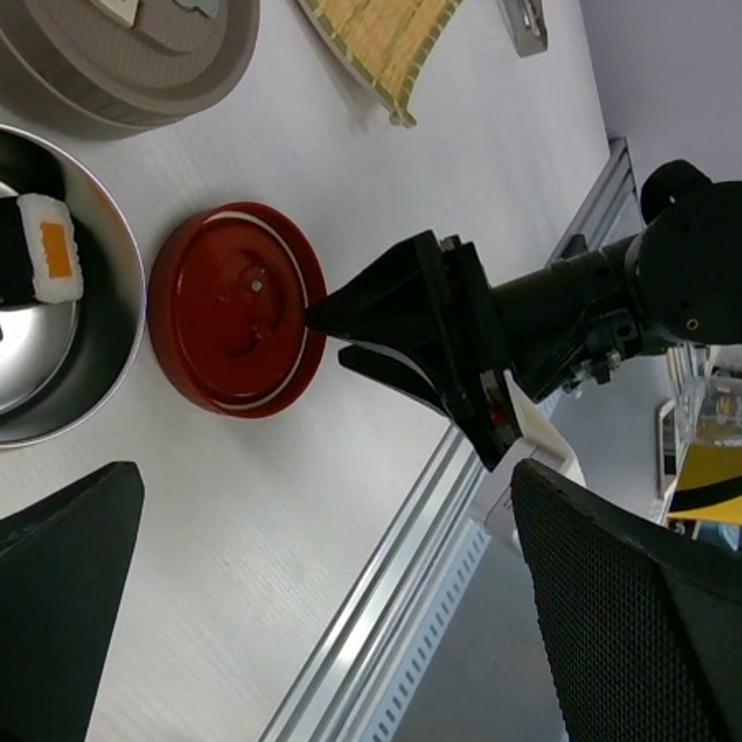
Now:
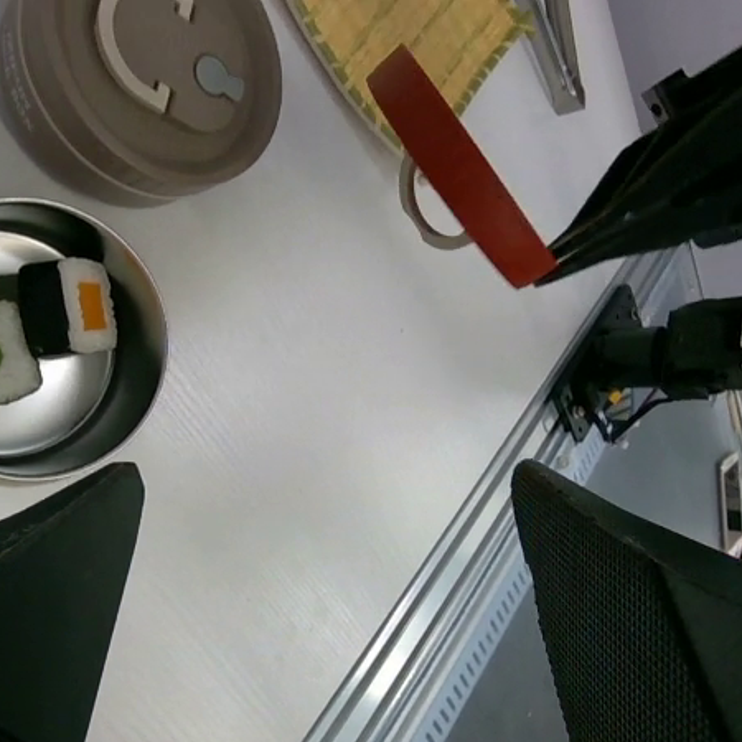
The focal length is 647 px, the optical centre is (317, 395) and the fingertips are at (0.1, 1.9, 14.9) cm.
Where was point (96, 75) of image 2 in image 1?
out of view
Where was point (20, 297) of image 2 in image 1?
out of view
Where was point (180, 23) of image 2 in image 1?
out of view
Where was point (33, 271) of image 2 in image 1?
out of view
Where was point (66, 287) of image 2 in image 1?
[28, 227]
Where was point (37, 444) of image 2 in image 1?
out of view
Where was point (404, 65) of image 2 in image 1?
out of view
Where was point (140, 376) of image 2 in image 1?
[111, 331]
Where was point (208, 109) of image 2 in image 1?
[181, 25]
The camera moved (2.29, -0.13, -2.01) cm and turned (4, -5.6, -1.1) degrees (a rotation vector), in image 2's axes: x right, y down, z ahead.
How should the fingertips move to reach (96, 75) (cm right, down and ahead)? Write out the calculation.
In image 1: out of view, so can't triangulate
Depth by eye ≈ 25.5 cm
Right of the camera ≈ -8.8 cm
Down from the camera ≈ -12.8 cm
From the fingertips = (right, down, depth) − fingertips = (-8.8, -12.8, 25.5) − (0.1, 1.9, 14.9) = (-8.9, -14.7, 10.6) cm
Is that point where the fingertips would close? no
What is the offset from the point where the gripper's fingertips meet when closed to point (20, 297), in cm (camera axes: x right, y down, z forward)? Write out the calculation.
In image 1: out of view, so can't triangulate
Depth by eye ≈ 25.9 cm
Right of the camera = (x − centre x) × depth ÷ focal length = (20 − 317) × 25.9 ÷ 647 = -11.9 cm
Down from the camera = (y − centre y) × depth ÷ focal length = (297 − 395) × 25.9 ÷ 647 = -3.9 cm
From the fingertips = (right, down, depth) − fingertips = (-11.9, -3.9, 25.9) − (0.1, 1.9, 14.9) = (-12.0, -5.8, 11.0) cm
Is that point where the fingertips would close? no
